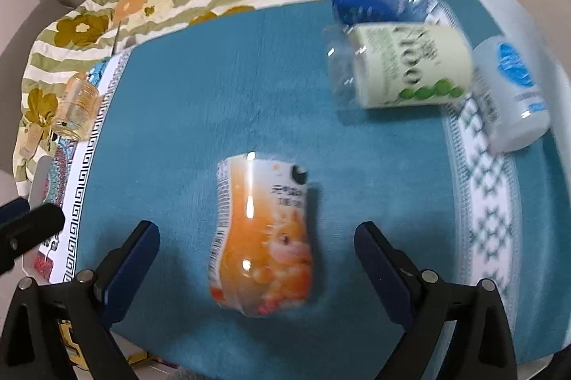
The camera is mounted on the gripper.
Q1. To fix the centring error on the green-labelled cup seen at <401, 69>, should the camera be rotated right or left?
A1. right

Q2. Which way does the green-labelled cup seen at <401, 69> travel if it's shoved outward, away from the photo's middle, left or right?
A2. right

